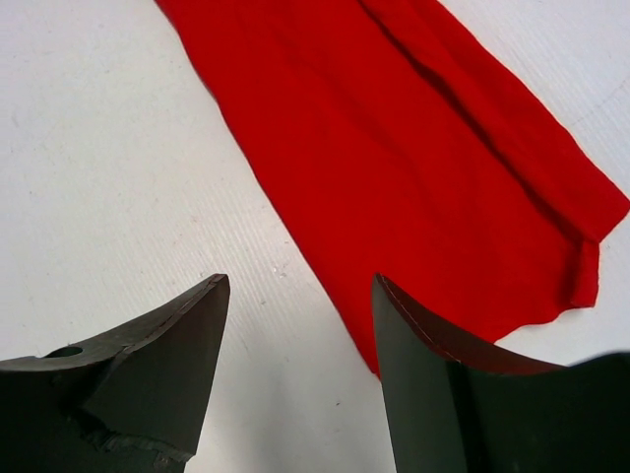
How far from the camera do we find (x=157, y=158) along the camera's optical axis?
0.936 feet

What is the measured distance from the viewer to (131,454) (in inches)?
3.00

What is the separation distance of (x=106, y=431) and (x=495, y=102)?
0.280 metres

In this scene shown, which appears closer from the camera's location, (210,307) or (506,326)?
(210,307)

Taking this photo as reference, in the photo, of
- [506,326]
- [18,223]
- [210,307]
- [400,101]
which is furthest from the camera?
[18,223]

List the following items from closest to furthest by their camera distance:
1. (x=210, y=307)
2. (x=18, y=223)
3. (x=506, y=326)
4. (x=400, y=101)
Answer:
(x=210, y=307) < (x=506, y=326) < (x=400, y=101) < (x=18, y=223)

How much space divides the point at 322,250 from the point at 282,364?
3.15 inches

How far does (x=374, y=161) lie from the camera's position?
0.875ft

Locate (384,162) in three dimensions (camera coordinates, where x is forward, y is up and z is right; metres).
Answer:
(0.266, 0.055, 0.048)

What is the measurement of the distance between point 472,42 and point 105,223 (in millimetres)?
291

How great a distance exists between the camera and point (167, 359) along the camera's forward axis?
3.55 inches

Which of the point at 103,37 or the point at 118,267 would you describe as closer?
the point at 118,267

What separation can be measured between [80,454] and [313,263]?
0.204 m

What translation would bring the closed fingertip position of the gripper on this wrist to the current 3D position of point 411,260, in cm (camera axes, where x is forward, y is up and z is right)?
(10.4, 0.5, 7.0)

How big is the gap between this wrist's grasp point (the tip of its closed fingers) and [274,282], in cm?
11.8

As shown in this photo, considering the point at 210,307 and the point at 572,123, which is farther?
the point at 572,123

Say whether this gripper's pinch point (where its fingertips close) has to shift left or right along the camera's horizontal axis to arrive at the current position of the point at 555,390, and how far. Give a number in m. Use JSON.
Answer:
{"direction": "right", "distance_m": 0.033}

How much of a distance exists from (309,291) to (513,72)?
212 mm

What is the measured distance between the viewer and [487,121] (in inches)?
10.11

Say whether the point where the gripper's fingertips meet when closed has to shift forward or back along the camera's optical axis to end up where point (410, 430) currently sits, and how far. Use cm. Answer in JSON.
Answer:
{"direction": "back", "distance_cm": 5.7}

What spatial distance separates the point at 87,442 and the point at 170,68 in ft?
0.967

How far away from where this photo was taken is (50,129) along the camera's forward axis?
0.297 m

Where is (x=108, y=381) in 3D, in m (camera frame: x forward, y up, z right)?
(0.065, -0.024, -0.035)

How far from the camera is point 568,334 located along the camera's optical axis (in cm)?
24.4

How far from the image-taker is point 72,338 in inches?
10.67

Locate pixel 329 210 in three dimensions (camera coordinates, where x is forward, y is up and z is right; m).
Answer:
(0.264, 0.022, 0.010)

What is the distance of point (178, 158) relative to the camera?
0.284 m
